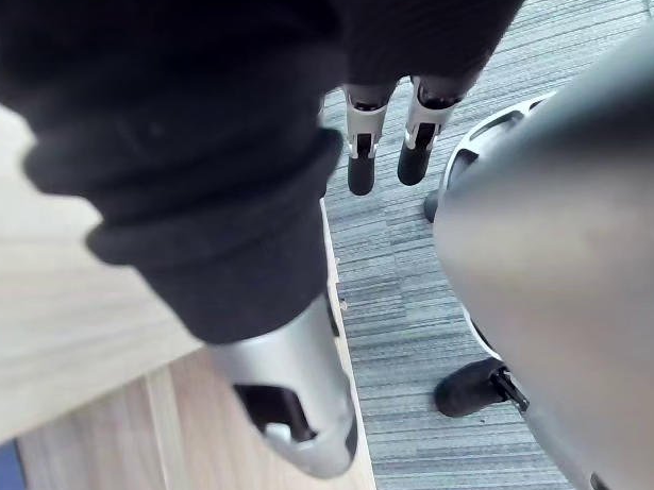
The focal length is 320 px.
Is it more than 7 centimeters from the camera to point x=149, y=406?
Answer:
Yes
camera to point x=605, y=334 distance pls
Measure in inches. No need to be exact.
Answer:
The camera sees point x=605, y=334 at a depth of 4 inches.
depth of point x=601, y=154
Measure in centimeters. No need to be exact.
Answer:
Relative to the camera, point x=601, y=154 sits at a depth of 10 centimeters.
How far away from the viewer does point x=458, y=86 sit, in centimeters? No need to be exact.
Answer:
The depth of point x=458, y=86 is 12 centimeters.
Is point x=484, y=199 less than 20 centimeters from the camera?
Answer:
Yes
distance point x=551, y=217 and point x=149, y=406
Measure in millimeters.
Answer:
The distance of point x=551, y=217 from point x=149, y=406 is about 199 millimeters.
